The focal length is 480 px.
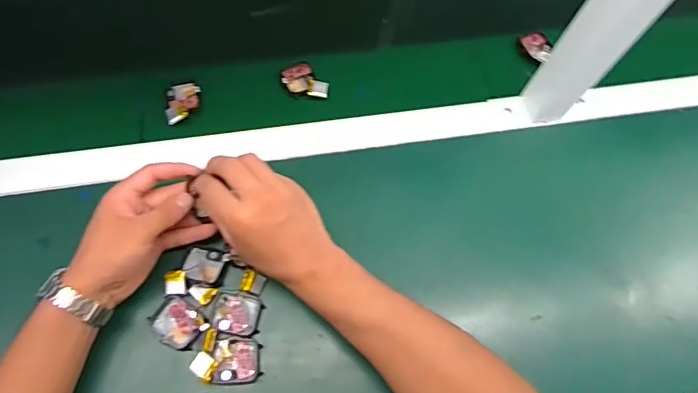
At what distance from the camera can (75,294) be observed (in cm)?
37.8

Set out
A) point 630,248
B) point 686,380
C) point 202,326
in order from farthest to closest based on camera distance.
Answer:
point 630,248
point 686,380
point 202,326

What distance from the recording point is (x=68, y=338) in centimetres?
37.8

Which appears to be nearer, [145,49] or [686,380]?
[686,380]

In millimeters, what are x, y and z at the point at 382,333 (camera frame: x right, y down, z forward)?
(26, 111, 394)

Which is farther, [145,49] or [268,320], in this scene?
[145,49]

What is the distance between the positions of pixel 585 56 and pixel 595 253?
23.5 cm

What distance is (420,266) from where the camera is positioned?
59.7cm

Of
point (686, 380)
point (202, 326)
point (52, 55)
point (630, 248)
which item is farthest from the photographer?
point (52, 55)

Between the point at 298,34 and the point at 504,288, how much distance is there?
885 mm

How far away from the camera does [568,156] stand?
583 mm

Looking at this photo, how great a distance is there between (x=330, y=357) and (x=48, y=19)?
786 millimetres

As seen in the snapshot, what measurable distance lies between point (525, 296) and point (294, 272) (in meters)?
0.327

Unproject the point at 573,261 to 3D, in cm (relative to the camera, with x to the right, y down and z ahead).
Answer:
(26.4, 7.6, 58.0)

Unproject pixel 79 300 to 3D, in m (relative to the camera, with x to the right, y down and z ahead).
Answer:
(-0.218, 0.084, 0.379)

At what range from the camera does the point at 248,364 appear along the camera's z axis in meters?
0.422

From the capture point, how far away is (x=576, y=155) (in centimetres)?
58.2

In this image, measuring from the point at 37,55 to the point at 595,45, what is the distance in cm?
87.8

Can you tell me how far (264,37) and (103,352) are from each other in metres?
0.937

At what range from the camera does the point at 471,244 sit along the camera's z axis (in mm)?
605

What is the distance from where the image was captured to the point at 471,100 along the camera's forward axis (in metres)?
0.570

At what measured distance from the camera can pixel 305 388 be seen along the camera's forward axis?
43.2cm

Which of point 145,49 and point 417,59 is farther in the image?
point 145,49
